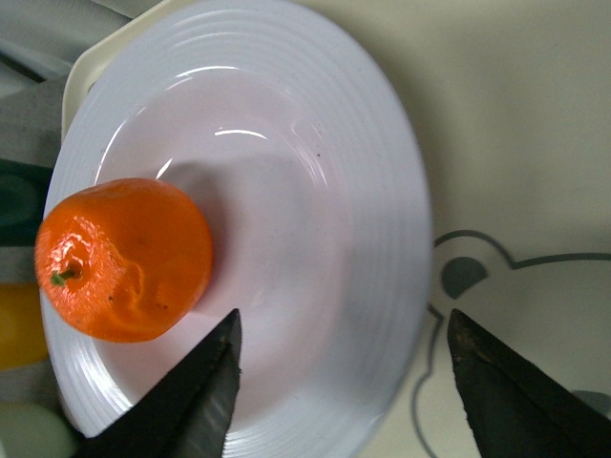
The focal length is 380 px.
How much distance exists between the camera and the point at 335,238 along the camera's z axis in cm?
16.4

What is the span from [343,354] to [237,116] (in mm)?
125

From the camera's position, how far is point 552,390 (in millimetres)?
70

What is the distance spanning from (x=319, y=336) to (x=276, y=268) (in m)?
0.04

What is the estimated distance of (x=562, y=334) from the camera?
0.405ft

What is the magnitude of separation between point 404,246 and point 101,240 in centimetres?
11.7

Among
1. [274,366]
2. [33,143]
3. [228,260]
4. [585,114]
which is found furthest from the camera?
[33,143]

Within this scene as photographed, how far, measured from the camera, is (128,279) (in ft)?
0.49

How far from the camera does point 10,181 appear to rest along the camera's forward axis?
0.27 meters

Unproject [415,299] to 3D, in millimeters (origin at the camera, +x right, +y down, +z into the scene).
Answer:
(39, 23, 135)

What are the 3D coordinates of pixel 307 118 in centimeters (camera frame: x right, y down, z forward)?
(0.1, -4.9, 16.2)

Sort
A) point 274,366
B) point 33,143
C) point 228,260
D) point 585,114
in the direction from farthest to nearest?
1. point 33,143
2. point 228,260
3. point 274,366
4. point 585,114

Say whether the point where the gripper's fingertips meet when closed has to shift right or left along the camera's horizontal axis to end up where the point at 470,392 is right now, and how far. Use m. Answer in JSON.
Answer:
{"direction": "right", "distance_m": 0.034}

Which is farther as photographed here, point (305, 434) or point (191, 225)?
point (191, 225)

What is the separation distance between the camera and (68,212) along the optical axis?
157 millimetres

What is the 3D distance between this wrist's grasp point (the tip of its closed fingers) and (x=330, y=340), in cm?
5.9

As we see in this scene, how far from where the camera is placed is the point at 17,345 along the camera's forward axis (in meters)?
0.27

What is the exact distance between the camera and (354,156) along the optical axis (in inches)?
5.93

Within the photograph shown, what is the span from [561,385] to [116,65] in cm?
24.7

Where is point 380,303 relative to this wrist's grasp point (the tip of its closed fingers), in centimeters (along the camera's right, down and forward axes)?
(2.0, 0.4, 4.2)

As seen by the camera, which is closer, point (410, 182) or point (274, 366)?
point (410, 182)

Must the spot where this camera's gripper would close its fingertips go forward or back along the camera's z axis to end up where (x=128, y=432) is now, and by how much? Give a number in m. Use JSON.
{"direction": "back", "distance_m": 0.040}

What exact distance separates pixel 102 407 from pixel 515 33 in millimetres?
259

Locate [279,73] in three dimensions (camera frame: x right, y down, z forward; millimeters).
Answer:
(-12, -69, 165)

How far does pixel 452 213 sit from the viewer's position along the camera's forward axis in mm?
144

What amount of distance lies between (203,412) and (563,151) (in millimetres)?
134

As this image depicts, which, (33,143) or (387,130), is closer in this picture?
(387,130)
